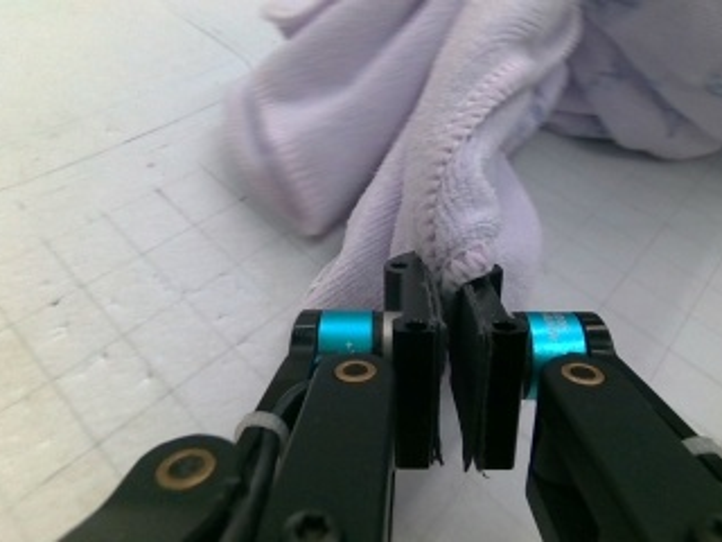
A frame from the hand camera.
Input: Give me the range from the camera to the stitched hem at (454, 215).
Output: ~9.6 cm
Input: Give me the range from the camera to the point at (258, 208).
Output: ~18.0 cm
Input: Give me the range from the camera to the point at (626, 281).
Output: ~17.1 cm
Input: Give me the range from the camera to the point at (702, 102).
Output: ~17.8 cm
